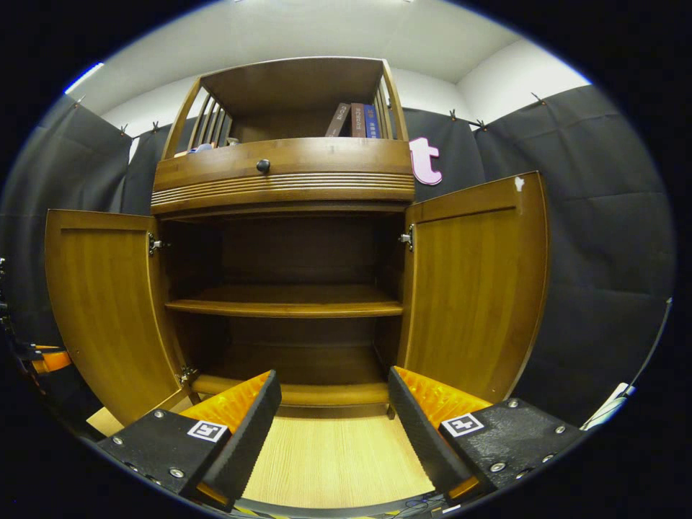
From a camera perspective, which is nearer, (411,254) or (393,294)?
(411,254)

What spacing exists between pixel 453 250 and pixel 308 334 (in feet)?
2.356

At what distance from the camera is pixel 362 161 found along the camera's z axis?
1.349 ft

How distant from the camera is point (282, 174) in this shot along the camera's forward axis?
396mm

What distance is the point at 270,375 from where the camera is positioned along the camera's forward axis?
5.10 inches

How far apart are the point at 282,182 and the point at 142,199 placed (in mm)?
897

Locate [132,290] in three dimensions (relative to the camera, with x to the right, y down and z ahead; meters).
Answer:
(-0.418, 0.067, 0.304)

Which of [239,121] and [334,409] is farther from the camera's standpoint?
[239,121]

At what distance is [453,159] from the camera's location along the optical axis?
104.7 centimetres

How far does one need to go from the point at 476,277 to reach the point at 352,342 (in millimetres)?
725

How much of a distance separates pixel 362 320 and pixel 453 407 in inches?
31.88

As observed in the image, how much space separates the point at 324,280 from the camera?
0.843 meters

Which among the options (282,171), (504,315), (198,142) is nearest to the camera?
(504,315)

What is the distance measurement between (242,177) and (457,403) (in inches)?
18.64

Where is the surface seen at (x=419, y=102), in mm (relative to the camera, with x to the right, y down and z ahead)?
(485, -1127, 1092)

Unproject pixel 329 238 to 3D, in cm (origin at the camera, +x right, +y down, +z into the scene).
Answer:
(-5.9, -8.6, 84.1)

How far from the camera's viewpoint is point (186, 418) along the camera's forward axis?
6.1 centimetres

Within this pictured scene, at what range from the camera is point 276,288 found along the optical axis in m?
0.686

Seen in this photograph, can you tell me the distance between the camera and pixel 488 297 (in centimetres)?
22.5

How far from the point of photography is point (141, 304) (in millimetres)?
329

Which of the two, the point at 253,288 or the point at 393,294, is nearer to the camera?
the point at 393,294

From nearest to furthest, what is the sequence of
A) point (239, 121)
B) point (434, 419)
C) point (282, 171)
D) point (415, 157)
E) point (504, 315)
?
point (434, 419)
point (504, 315)
point (282, 171)
point (239, 121)
point (415, 157)

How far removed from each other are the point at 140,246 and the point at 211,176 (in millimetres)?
223
